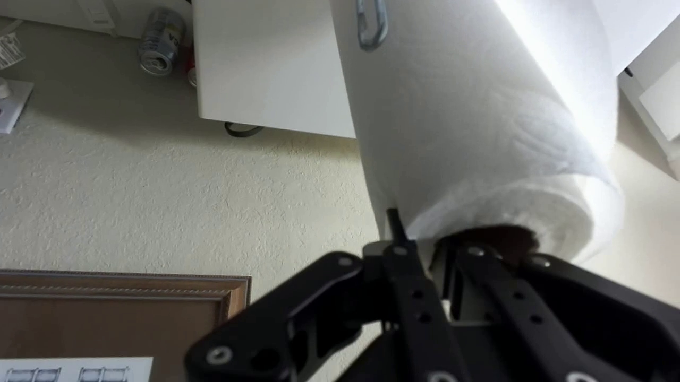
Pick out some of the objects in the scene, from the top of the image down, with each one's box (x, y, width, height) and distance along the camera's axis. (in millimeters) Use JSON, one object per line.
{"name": "silver soda can", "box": [138, 7, 48, 69], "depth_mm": 667}
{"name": "red can", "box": [185, 44, 12, 44], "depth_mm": 681}
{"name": "brown wooden picture frame", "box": [0, 270, 251, 112], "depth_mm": 463}

